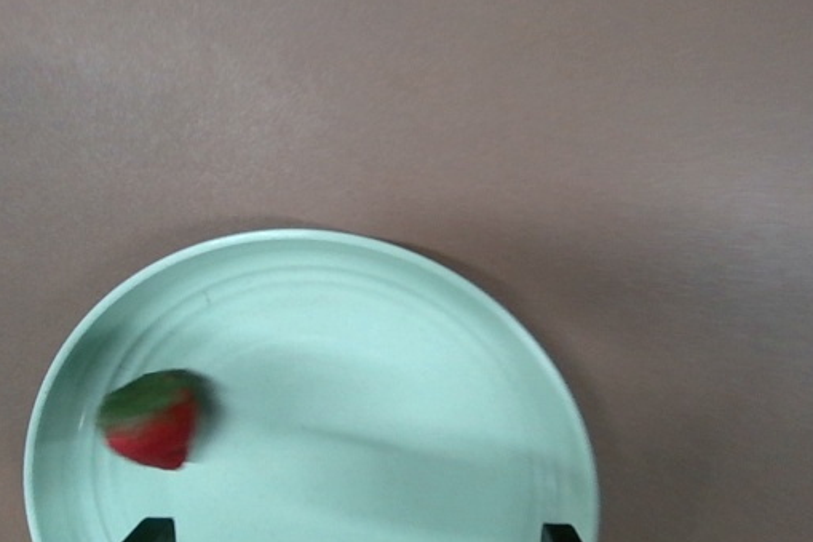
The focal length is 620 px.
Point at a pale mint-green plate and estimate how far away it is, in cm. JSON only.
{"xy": [380, 472], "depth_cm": 23.2}
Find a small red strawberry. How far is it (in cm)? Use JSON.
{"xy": [149, 416], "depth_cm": 21.0}
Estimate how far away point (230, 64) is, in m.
0.207
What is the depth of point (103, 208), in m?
0.219
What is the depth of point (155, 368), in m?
0.225
